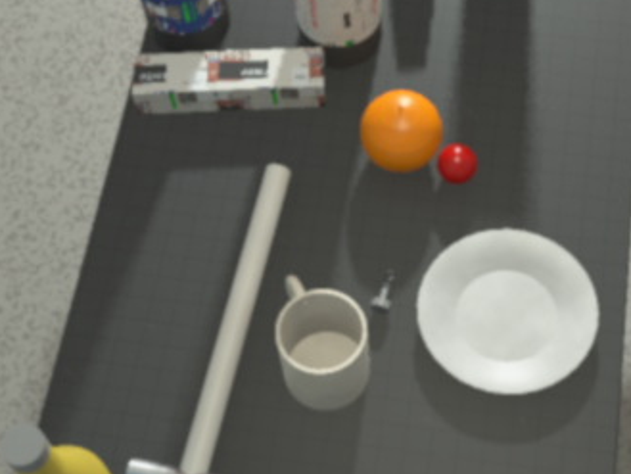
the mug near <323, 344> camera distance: 1.27 m
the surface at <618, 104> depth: 1.37 m
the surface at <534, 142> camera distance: 1.36 m
